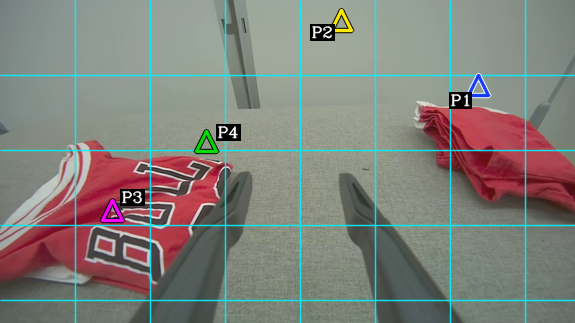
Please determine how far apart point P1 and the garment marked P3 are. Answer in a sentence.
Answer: Point P1 and the garment marked P3 sit about 921 millimetres from each other.
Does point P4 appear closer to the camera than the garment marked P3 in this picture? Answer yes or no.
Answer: No.
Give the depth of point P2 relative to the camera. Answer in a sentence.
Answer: Measured from the camera, point P2 is 583 millimetres away.
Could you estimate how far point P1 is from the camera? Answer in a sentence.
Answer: Point P1 is at a depth of 662 millimetres.
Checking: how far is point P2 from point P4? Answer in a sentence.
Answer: The estimated distance from point P4 to point P2 is 506 millimetres.
